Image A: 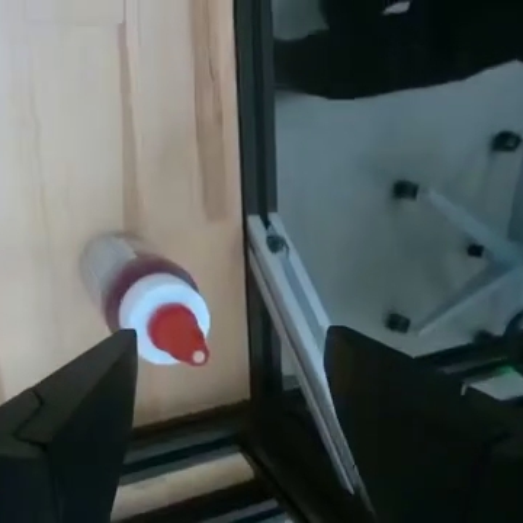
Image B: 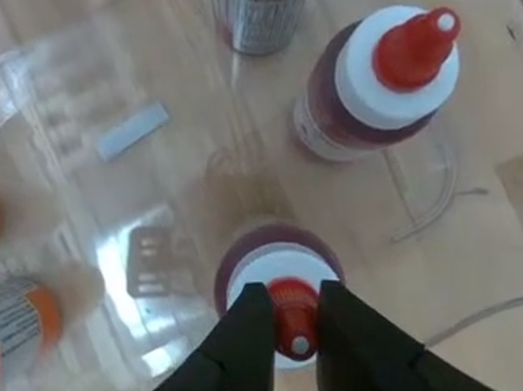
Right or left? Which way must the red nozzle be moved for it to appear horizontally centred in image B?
left
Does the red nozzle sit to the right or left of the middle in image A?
left
